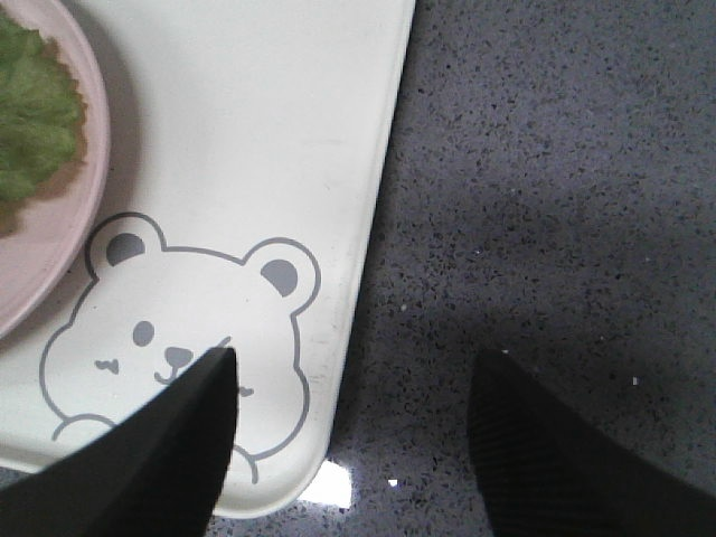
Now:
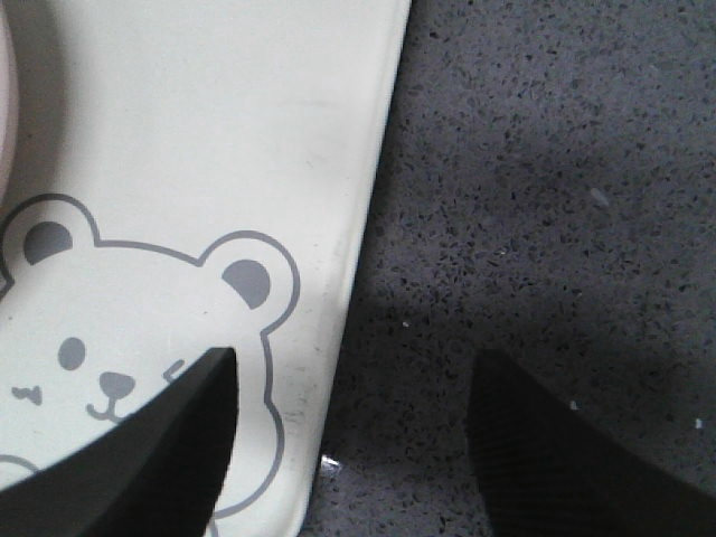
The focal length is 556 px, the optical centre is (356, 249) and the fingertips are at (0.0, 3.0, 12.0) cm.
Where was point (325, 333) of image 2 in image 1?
[341, 314]
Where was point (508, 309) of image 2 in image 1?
[482, 295]
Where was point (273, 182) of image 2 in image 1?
[299, 201]
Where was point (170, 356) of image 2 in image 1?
[220, 333]
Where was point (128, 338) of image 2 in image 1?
[187, 320]
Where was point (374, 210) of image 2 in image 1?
[377, 221]
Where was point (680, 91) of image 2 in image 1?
[610, 128]
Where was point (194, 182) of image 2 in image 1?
[238, 201]
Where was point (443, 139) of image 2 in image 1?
[429, 167]
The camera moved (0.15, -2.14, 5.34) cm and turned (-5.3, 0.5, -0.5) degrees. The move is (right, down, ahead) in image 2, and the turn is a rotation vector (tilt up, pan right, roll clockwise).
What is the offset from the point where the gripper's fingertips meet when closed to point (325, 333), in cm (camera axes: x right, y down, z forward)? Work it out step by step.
Match in image 1: (341, 314)
Lens distortion: small
With the camera's turn undone = (341, 314) rotated by (5.3, -0.5, 0.5) degrees = (336, 262)
Disparity in y = 262 − 333 = -71 px
Pixels from centre = 262 − 249 = 13 px
Depth = (focal length × move down − pixels from centre × move ahead) / disparity = (556 × (-2.14) − 13 × 5.34) / (-71) = (-1189.84 − 69.42) / (-71) = -1259.26 / (-71) = 17.7 cm
Right of the camera = (x − centre x) × depth / focal length = (325 − 356) × 17.7 / 556 = -1.0 cm
Down from the camera = (y − centre y) × depth / focal length = (333 − 249) × 17.7 / 556 = 2.7 cm
From the fingertips = (right, down, depth) − fingertips = (-1.0, 2.7, 17.7) − (0.0, 3.0, 12.0) = (-1.0, -0.3, 5.7) cm
Would closing now pinch that exact spot? no
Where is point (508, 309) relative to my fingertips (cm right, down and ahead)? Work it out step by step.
Match in image 1: (482, 295)
Lens distortion: small
With the camera's turn undone = (482, 295) rotated by (5.3, -0.5, 0.5) degrees = (476, 244)
Disparity in y = 244 − 309 = -65 px
Pixels from centre = 244 − 249 = -5 px
Depth = (focal length × move down − pixels from centre × move ahead) / disparity = (556 × (-2.14) − (-5) × 5.34) / (-65) = (-1189.84 − (-26.7)) / (-65) = -1163.14 / (-65) = 17.9 cm
Right of the camera = (x − centre x) × depth / focal length = (508 − 356) × 17.9 / 556 = 4.9 cm
Down from the camera = (y − centre y) × depth / focal length = (309 − 249) × 17.9 / 556 = 1.9 cm
From the fingertips = (right, down, depth) − fingertips = (4.9, 1.9, 17.9) − (0.0, 3.0, 12.0) = (4.9, -1.1, 5.9) cm
Would closing now pinch that exact spot? no
